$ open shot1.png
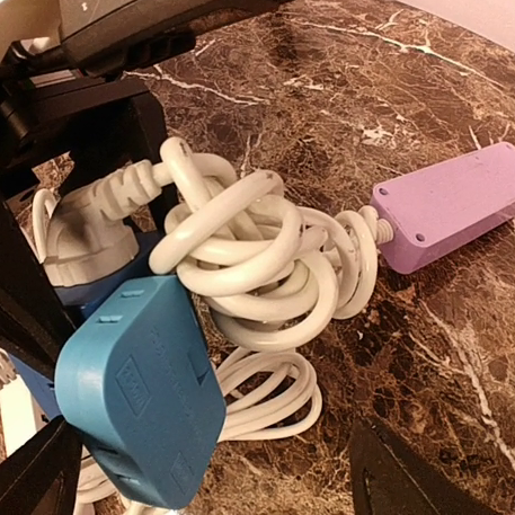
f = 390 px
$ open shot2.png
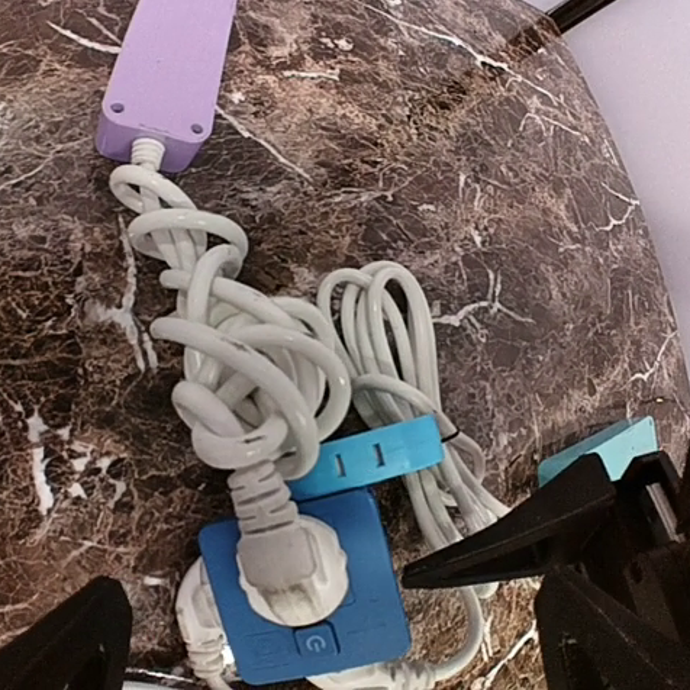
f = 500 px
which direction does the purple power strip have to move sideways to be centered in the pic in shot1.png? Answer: left
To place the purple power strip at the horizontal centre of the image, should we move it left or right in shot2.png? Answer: right
